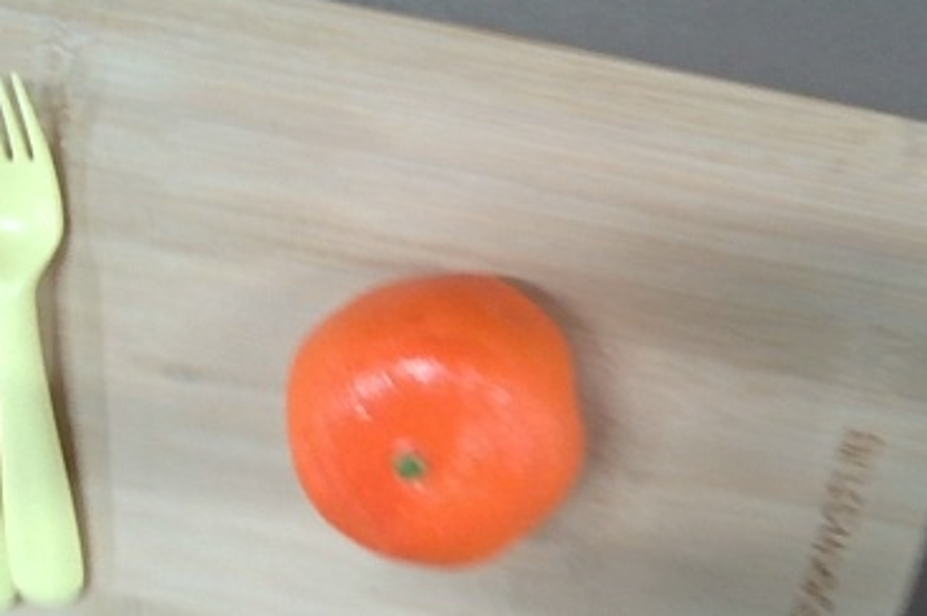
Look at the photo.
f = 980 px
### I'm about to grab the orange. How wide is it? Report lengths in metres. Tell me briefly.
A gripper closing on the orange needs an opening of about 0.07 m.

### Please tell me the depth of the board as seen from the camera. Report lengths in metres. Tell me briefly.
The z-distance from the camera to the board is 0.27 m.

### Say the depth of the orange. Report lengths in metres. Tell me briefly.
The distance between the lens and the orange is 0.23 m.

